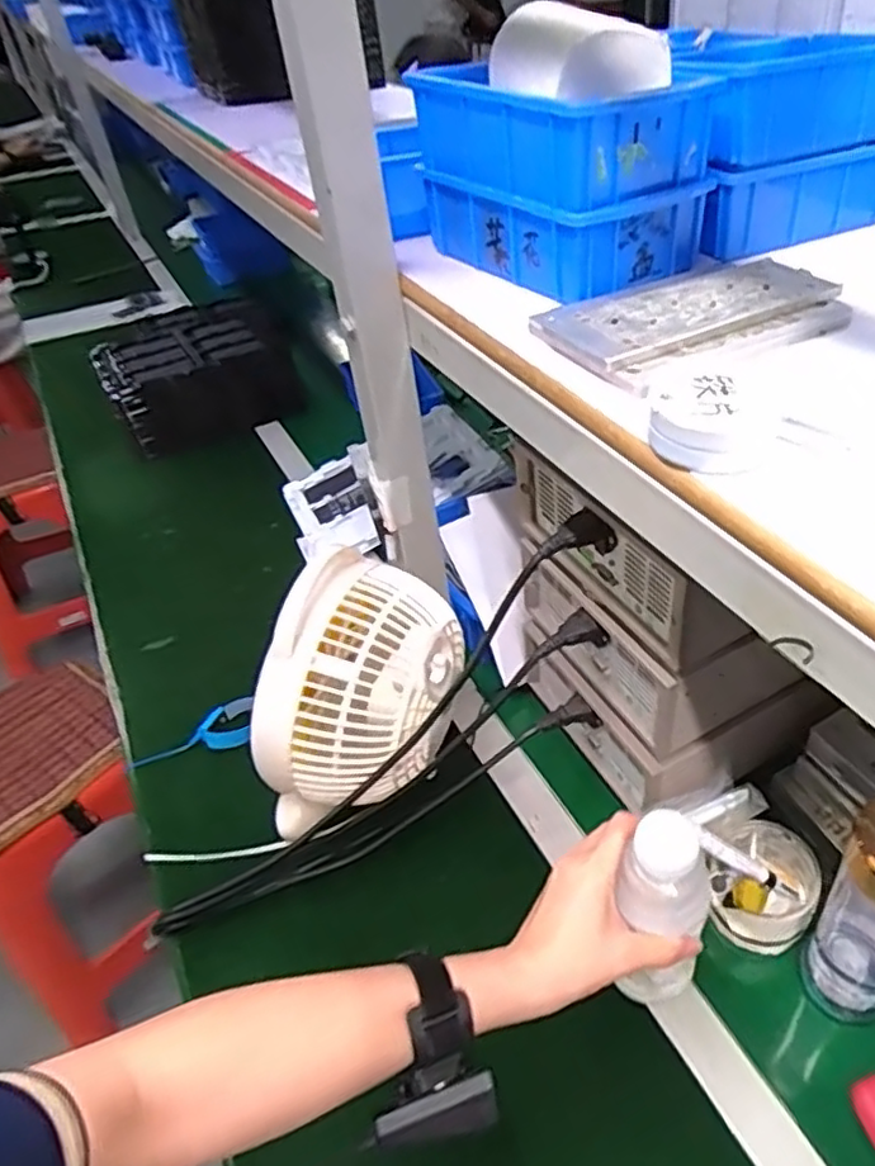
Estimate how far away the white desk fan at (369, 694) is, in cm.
66.2
